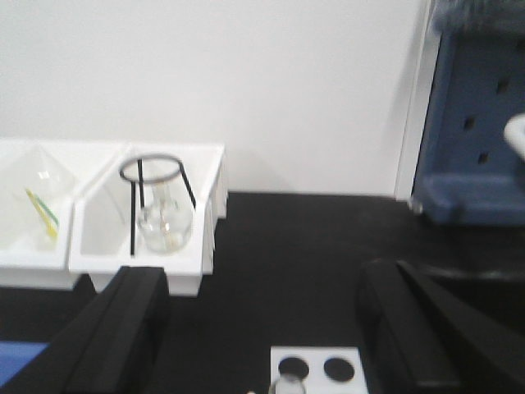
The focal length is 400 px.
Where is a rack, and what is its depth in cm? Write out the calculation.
Pixel: (316, 368)
Edges: (270, 370), (362, 370)
Size in pixels = 362 - 270 = 92 px
True size ≈ 6.9 cm
Distance = focal length × true size / size in pixels = 400 × 6.9 / 92 = 30.0 cm
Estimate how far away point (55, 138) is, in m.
0.721
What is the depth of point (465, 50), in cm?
57.3
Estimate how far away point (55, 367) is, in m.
0.069
